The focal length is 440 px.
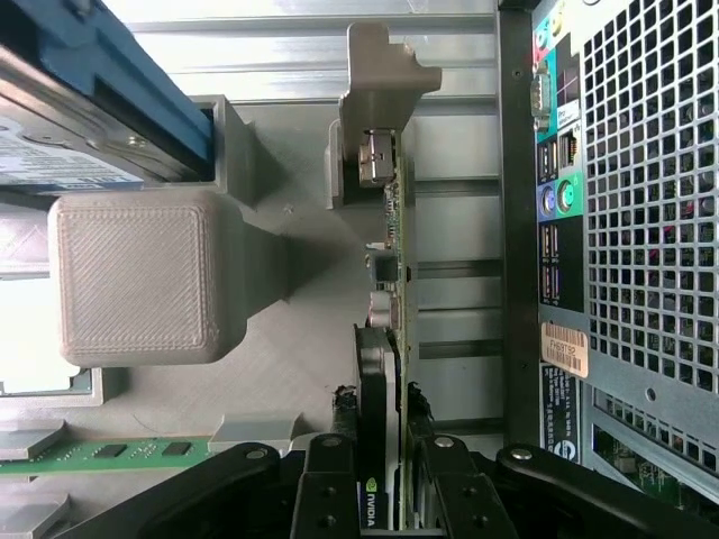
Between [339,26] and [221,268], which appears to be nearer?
[221,268]

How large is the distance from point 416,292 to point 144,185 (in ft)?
0.428

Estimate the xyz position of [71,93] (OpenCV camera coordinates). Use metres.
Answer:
(-0.058, -0.037, 0.089)

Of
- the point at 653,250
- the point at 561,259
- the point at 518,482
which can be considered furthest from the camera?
the point at 561,259

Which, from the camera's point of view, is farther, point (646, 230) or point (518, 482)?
point (646, 230)

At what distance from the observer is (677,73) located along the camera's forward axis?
0.119m

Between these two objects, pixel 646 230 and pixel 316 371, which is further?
pixel 316 371

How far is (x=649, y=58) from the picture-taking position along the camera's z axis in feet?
0.423

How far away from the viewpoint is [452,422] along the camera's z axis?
22.0cm

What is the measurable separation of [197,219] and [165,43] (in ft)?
0.611

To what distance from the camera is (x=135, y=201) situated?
0.071 m

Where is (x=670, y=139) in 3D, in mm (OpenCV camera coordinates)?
(87, -38, 123)

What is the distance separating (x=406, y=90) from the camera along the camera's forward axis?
0.094 m

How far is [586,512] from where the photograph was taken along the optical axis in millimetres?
85

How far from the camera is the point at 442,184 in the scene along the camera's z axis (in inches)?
8.56

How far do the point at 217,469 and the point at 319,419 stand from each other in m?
0.127

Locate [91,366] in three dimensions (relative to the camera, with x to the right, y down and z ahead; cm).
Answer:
(-4.5, 1.6, 7.4)

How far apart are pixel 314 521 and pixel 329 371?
0.142 metres

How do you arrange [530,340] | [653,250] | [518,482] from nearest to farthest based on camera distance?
[518,482], [653,250], [530,340]

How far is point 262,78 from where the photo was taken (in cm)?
21.3

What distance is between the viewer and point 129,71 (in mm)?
108

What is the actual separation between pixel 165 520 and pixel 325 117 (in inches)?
7.17

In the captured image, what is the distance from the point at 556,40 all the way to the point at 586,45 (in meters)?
0.024
